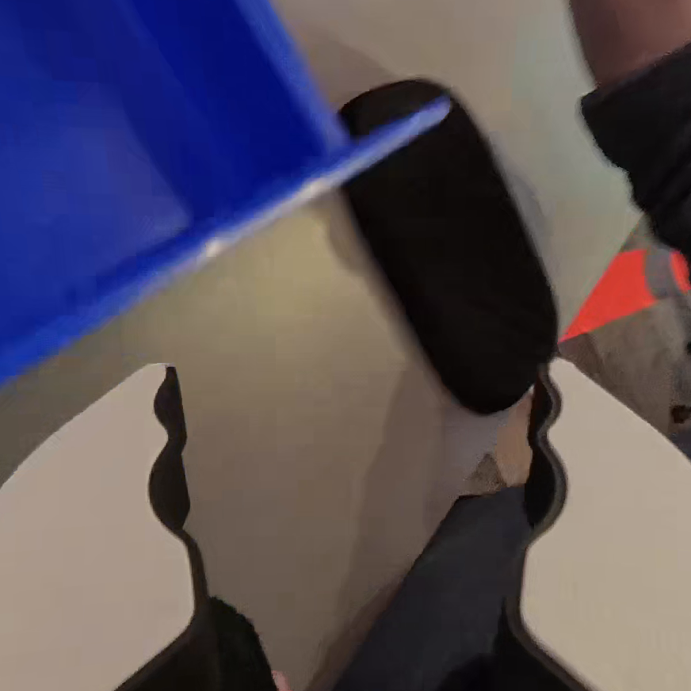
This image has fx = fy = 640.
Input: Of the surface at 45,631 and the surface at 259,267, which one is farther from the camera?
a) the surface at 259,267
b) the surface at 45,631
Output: a
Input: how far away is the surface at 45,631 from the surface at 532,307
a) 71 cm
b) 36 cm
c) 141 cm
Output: b
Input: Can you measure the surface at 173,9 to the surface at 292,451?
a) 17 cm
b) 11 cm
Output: a
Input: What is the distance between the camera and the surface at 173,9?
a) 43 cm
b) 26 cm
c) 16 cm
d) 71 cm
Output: b
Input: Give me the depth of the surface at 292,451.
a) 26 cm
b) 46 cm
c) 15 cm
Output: a
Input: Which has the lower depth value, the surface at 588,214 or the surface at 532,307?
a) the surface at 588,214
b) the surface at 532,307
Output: b
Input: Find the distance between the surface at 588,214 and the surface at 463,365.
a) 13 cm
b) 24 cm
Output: b
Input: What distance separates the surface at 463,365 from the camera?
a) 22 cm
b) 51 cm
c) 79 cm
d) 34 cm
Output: d
